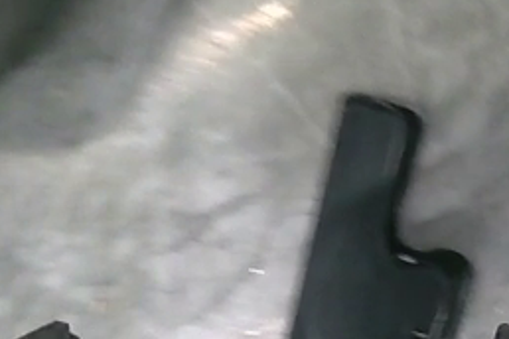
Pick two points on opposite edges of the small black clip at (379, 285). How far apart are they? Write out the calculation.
Actual span ≈ 4.3 cm
Edge pixels: (306, 268), (461, 305)
Span in the image = √((461 - 306)² + (305 - 268)²) = 159 px
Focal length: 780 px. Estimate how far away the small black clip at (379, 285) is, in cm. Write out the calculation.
Distance = focal length · actual span / span in the image = 780 · 4.3 / 159 = 21.1 cm
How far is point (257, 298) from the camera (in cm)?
22.0
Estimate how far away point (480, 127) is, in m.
0.19
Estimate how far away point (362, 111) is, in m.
0.19
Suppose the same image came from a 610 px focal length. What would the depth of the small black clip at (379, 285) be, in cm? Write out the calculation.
Distance = focal length · actual span / span in the image = 610 · 4.3 / 159 = 16.5 cm
